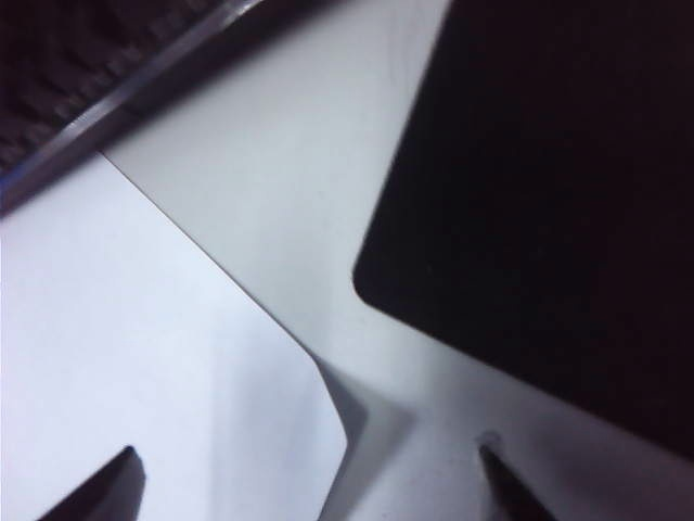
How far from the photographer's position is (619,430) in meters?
0.100

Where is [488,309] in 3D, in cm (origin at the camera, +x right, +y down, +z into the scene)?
(3.2, 1.2, 11.8)

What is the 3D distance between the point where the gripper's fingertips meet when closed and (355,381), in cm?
4.2

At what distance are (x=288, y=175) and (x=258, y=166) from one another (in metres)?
0.015

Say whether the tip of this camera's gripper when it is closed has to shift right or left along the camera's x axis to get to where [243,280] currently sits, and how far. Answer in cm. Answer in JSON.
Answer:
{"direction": "left", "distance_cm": 2.8}

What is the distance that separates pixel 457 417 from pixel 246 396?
0.237 ft

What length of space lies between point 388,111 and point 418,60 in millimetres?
16

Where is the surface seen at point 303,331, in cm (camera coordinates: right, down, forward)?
(-1.5, 2.2, 15.0)

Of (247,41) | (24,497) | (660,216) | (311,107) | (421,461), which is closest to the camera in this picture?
(660,216)

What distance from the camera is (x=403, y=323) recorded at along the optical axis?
130mm

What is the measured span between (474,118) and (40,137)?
17.7 cm

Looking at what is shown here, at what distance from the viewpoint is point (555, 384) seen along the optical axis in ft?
0.353

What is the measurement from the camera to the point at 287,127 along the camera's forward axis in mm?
163

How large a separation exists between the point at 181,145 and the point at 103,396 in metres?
0.108

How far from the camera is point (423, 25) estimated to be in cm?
13.8

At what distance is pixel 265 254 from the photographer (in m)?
0.163

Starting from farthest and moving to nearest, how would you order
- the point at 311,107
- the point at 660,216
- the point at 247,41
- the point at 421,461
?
the point at 247,41 > the point at 311,107 > the point at 421,461 > the point at 660,216

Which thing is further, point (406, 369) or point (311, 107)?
point (311, 107)

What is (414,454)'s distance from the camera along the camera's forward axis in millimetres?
124

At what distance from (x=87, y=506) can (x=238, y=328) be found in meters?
0.090

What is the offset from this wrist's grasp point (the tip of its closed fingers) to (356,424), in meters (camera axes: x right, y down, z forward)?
(0.010, 0.008, 0.040)

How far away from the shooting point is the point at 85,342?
0.219 metres

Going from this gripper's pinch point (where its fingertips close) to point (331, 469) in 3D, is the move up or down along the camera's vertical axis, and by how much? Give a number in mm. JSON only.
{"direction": "down", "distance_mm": 22}

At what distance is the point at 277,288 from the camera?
0.158 m

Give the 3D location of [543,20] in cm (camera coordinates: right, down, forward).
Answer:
(4.5, -5.7, 11.8)

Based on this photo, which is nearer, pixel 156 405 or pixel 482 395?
pixel 482 395

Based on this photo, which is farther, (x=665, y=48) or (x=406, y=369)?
(x=406, y=369)
